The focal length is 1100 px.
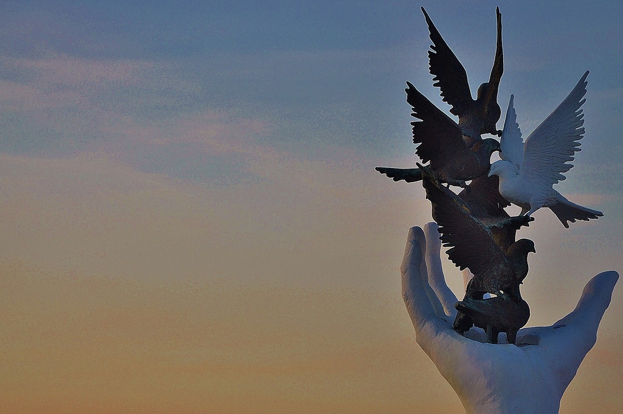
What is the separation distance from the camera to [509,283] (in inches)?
673

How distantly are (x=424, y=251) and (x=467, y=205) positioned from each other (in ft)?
4.53

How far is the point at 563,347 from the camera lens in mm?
17252

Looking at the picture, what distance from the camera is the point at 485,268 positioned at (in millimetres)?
17141

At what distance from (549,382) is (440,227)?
2881mm

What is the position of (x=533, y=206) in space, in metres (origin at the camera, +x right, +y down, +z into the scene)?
(3.49, -0.01, 17.20)

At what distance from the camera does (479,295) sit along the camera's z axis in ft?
57.4

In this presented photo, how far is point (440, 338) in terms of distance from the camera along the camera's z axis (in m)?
16.8

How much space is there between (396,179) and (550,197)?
96.6 inches

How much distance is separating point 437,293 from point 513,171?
2.80m

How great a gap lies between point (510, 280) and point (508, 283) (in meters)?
0.06

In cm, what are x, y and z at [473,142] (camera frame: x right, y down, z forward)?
(261, -105, 1771)

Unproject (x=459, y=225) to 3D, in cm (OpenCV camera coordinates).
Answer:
(228, 28, 1697)

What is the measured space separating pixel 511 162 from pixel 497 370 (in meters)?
3.34

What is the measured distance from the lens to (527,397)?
1620 cm

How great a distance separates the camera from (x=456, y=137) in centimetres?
1756

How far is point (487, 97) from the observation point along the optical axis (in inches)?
709

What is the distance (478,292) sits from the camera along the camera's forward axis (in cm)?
1742
